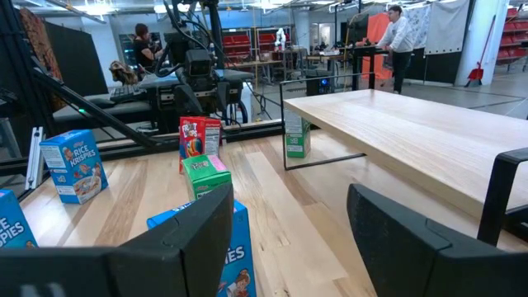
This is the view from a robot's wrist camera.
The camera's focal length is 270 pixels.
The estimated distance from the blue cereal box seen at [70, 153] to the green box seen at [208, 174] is 32.2 cm.
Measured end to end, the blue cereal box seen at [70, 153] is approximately 12.2 cm.
